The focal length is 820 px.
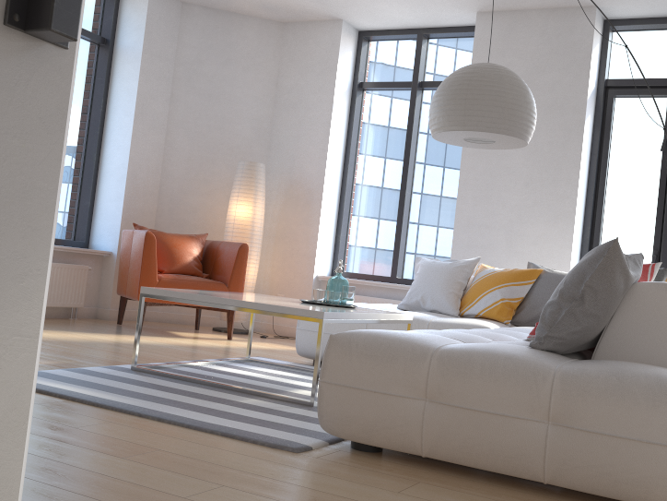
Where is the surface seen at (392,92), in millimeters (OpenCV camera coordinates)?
(571, -1516, 7843)

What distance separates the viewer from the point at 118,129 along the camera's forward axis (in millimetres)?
7271

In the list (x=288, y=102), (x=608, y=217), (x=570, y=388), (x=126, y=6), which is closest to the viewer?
(x=570, y=388)

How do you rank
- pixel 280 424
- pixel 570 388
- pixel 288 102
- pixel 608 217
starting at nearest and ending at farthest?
pixel 570 388 < pixel 280 424 < pixel 608 217 < pixel 288 102

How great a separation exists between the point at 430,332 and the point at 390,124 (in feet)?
15.5

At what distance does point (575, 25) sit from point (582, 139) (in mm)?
947

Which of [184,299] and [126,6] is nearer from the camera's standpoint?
[184,299]

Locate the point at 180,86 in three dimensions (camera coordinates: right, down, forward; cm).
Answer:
(-144, -154, 763)

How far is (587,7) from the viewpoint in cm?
658

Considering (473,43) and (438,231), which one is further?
(438,231)

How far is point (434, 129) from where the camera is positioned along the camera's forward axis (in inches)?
179

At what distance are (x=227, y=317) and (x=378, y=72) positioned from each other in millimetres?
2927

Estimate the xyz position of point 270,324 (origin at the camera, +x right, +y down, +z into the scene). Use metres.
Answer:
(-0.60, 0.69, 7.71)

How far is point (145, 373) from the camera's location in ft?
13.7

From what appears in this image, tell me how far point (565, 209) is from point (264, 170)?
267 cm

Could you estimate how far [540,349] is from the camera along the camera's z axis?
2897mm

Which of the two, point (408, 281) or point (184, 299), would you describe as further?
point (408, 281)

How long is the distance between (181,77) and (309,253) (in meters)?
2.04

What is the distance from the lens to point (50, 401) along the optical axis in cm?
320

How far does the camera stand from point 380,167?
7842mm

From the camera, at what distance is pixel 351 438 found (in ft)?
9.49

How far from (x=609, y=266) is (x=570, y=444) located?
66 cm

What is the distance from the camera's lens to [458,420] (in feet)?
8.85
